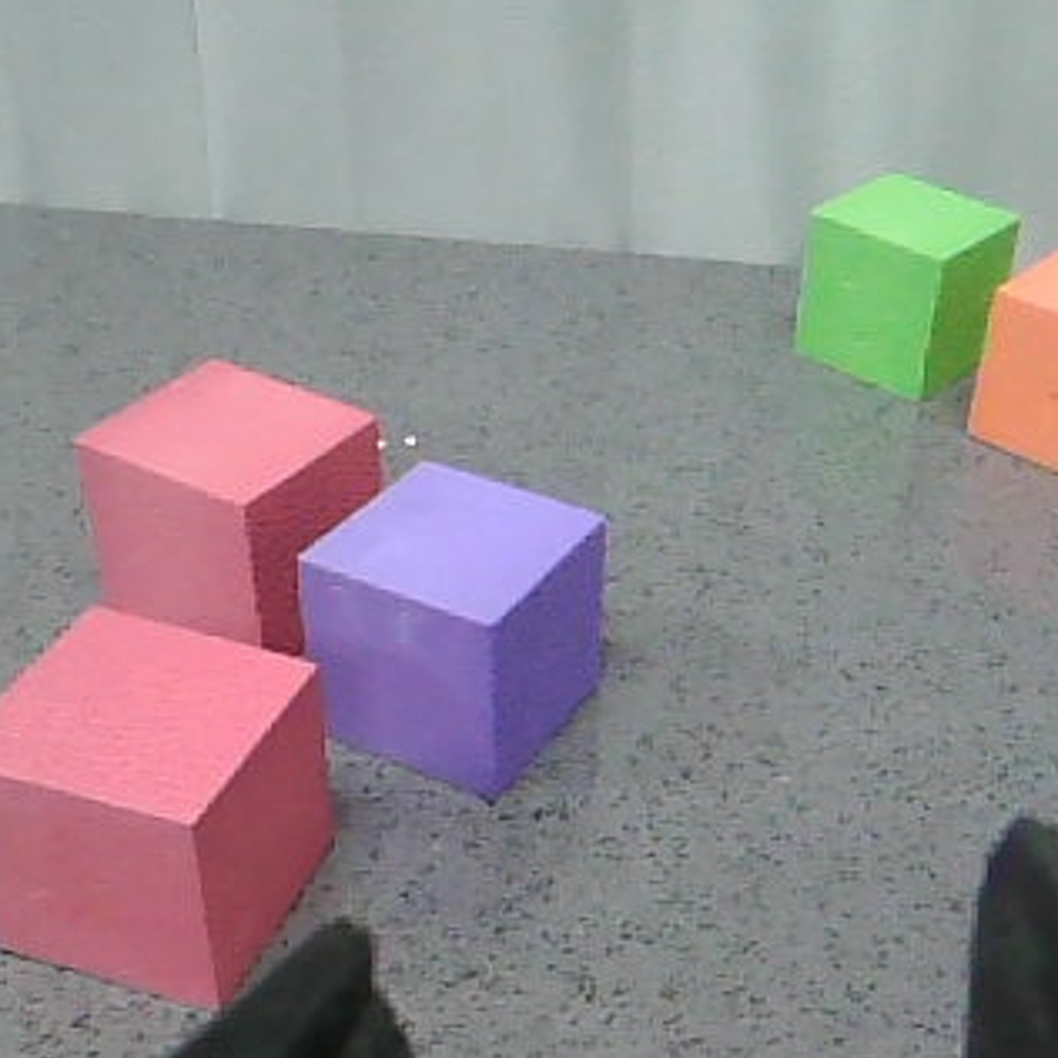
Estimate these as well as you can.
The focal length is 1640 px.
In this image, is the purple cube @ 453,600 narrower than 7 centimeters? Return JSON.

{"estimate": false}

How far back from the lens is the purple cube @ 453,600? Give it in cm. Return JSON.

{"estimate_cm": 41.7}

